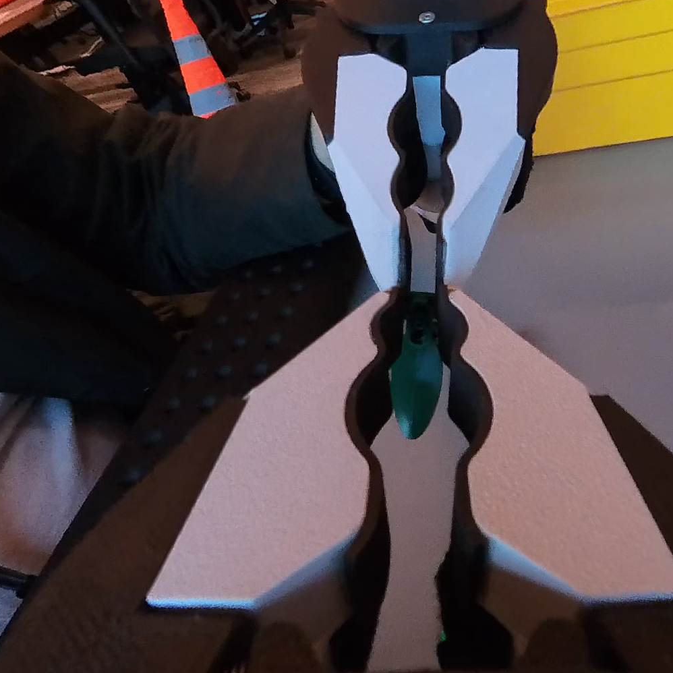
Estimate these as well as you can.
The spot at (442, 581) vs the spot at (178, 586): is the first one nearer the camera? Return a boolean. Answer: false
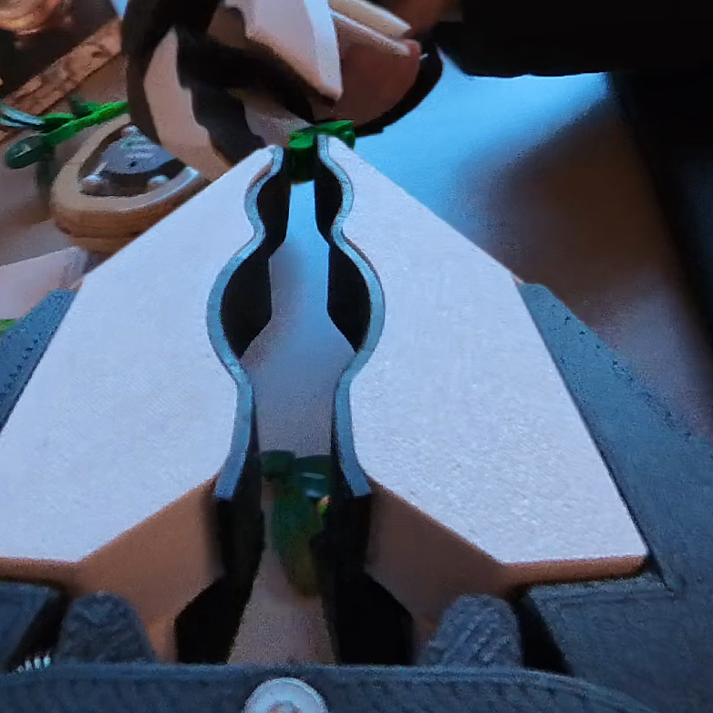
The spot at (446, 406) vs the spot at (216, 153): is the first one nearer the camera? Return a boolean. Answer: true
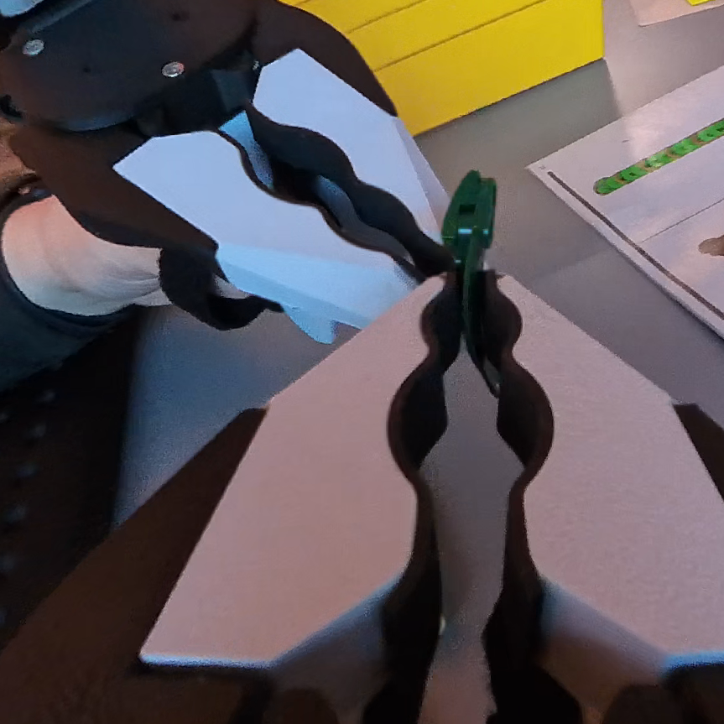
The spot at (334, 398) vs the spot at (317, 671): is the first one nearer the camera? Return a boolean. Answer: false
